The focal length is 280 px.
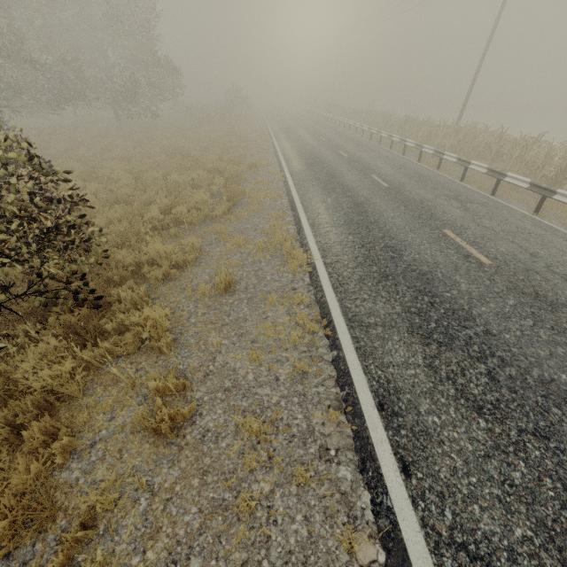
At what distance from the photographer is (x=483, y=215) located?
8594mm

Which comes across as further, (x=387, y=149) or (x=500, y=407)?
(x=387, y=149)

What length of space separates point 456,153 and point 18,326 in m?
19.5

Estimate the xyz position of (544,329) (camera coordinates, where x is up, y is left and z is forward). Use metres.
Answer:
(-0.72, -4.09, 4.45)

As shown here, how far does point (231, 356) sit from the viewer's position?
4254 millimetres

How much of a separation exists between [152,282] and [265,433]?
3710mm

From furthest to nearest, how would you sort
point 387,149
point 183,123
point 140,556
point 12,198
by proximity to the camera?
point 183,123 → point 387,149 → point 12,198 → point 140,556

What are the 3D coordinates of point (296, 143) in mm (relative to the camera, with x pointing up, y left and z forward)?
(9736, -891, 19656)

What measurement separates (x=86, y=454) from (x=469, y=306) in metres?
5.88

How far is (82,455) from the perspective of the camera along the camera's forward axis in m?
3.10

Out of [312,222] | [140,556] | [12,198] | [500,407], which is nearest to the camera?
[140,556]

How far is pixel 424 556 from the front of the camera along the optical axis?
2.34m

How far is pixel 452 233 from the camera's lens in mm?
7383

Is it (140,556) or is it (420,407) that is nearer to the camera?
(140,556)

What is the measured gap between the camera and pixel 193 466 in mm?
3014

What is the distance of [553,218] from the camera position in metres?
9.22

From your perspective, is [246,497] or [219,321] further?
[219,321]

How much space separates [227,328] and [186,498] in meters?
2.40

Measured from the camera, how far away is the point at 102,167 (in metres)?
13.1

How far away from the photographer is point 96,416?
340 centimetres

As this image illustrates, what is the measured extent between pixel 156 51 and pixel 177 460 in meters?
31.8

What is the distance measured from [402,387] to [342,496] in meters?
1.48
